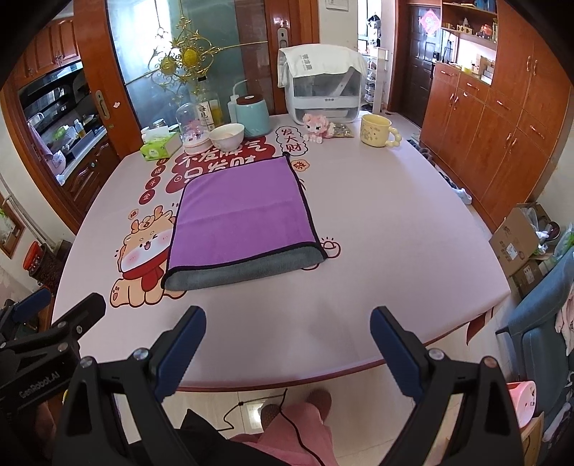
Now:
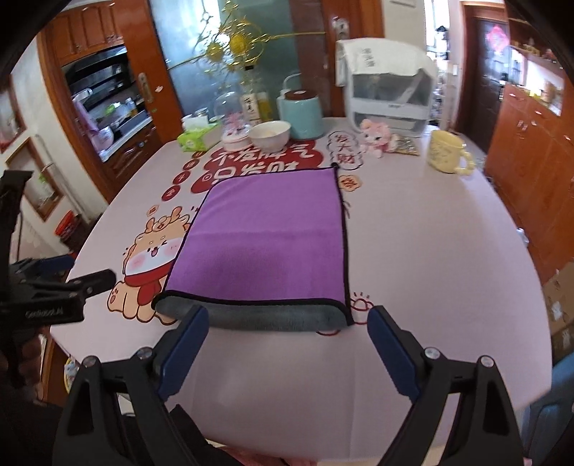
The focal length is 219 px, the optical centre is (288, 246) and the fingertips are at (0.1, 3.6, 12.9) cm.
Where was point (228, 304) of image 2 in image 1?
[228, 265]
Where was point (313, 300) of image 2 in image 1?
[294, 245]
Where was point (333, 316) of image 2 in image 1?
[312, 253]
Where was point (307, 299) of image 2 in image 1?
[290, 246]
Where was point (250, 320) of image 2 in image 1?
[249, 272]
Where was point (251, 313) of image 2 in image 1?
[249, 266]
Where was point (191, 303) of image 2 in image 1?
[197, 273]
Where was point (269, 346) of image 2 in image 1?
[268, 287]
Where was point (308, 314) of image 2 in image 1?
[293, 256]
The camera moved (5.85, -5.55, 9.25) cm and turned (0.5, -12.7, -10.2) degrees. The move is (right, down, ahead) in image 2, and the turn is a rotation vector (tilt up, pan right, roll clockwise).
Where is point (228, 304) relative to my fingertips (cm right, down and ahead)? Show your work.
Same point in image 1: (228, 265)
Lens distortion: small
Without the rotation = (228, 265) rotated by (-0.5, 12.7, 10.2) degrees = (275, 260)
Disparity in x = 275 - 228 = 47 px
Pixels from centre = 275 - 288 = -13 px
Depth = (focal length · move right - pixels from centre · move ahead) / disparity = (219 · 5.85 - (-13) · 9.25) / 47 = (1281.15 - (-120.25)) / 47 = 1401.4 / 47 = 29.8 cm
Right of the camera ≈ -8.5 cm
Down from the camera ≈ 8.3 cm
Offset = (right, down, depth) - fingertips = (-8.5, 8.3, 29.8) - (0.1, 3.6, 12.9) = (-8.6, 4.7, 16.9) cm
Between the fingers? no
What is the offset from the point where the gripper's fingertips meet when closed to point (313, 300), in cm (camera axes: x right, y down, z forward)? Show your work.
Same point in image 1: (294, 245)
Lens distortion: small
Without the rotation = (294, 245) rotated by (-0.5, 12.7, 10.2) degrees = (343, 252)
Disparity in y = 252 - 300 = -48 px
Pixels from centre = 252 - 246 = 6 px
Depth = (focal length · move down - pixels from centre · move ahead) / disparity = (219 · (-5.55) - 6 · 9.25) / (-48) = (-1215.45 - 55.5) / (-48) = -1270.95 / (-48) = 26.5 cm
Right of the camera ≈ 3.1 cm
Down from the camera ≈ 6.7 cm
Offset = (right, down, depth) - fingertips = (3.1, 6.7, 26.5) - (0.1, 3.6, 12.9) = (3.0, 3.1, 13.6) cm
Between the fingers? no
